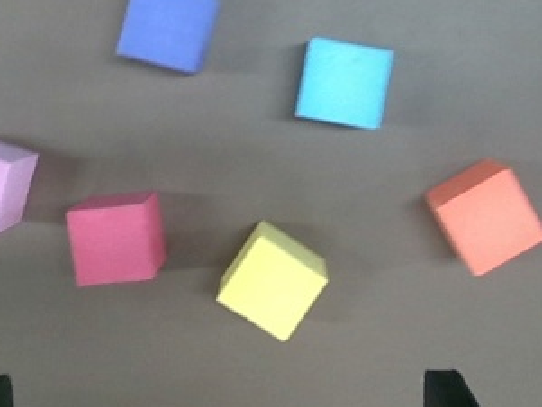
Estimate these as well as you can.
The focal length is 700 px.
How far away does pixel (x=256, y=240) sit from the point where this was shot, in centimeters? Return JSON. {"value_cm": 53.8}
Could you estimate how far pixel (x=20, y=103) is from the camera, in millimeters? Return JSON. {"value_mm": 577}
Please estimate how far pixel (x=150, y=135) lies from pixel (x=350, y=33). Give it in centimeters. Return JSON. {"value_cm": 18.6}
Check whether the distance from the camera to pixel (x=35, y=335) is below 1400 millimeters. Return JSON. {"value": true}
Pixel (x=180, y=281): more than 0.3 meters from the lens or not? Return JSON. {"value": true}
